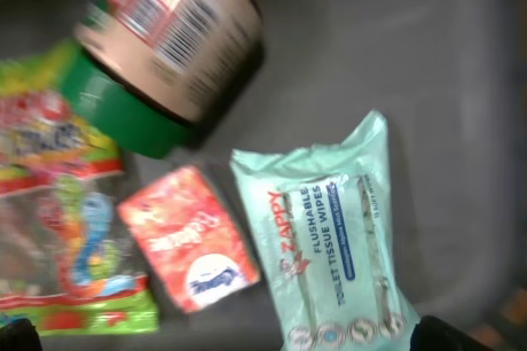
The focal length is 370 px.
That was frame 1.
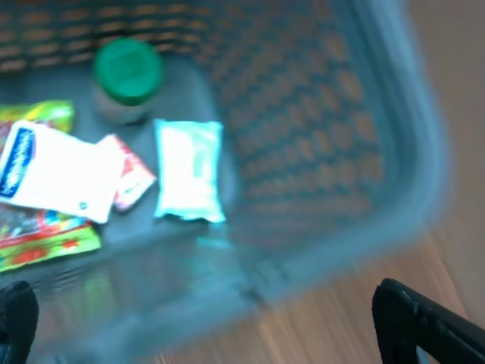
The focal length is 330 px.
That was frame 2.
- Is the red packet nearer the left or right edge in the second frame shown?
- left
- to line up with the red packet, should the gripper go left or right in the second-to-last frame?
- left
